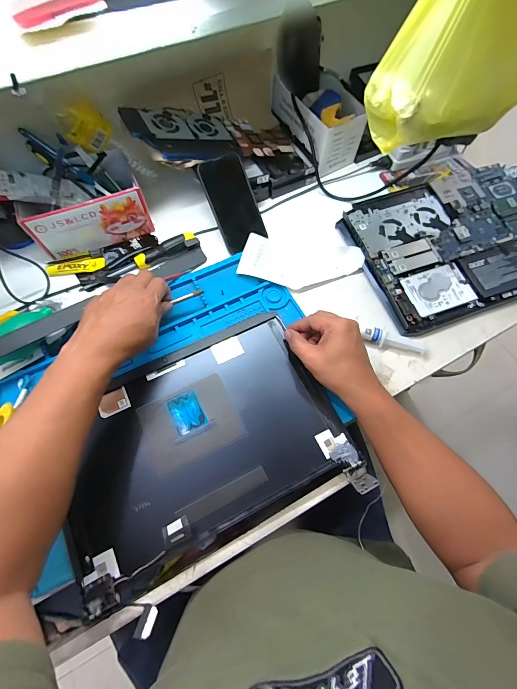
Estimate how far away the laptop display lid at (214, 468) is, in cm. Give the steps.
Edge pixels: (64, 534), (323, 388)
True span across the view ~ 39.5 cm
Span in pixels = sqrt((323 - 64)**2 + (534 - 388)**2) = 297 px
Focal length ~ 310 px
Depth = focal length * true span / span in pixels = 310 * 39.5 / 297 = 41.2 cm
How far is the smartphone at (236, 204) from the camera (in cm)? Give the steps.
Edge pixels: (206, 161), (242, 251)
True span across the view ~ 16.1 cm
Span in pixels = sqrt((242 - 206)**2 + (251 - 161)**2) = 97 px
Depth = focal length * true span / span in pixels = 310 * 16.1 / 97 = 51.5 cm
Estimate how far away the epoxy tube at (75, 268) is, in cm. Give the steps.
Edge pixels: (46, 270), (105, 262)
True span across the view ~ 9.9 cm
Span in pixels = sqrt((105 - 46)**2 + (270 - 262)**2) = 60 px
Depth = focal length * true span / span in pixels = 310 * 9.9 / 60 = 51.1 cm
